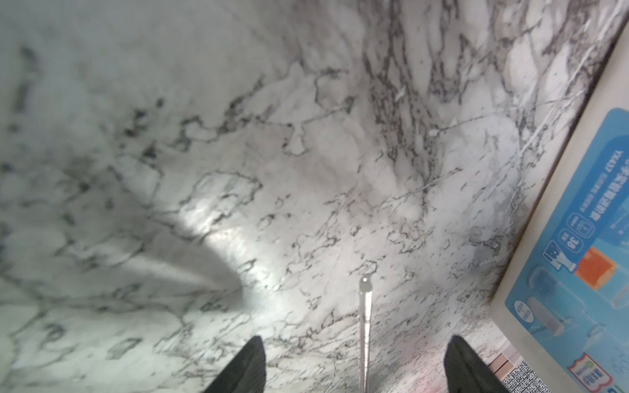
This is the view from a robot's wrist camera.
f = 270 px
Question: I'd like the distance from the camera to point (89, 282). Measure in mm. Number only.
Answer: 75

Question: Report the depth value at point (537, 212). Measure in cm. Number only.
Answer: 17.8

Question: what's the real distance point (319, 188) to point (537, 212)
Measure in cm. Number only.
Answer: 18.3

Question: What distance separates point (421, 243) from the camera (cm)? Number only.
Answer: 13.7

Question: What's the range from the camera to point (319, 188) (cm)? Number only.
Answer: 8.9

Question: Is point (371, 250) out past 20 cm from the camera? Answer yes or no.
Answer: no

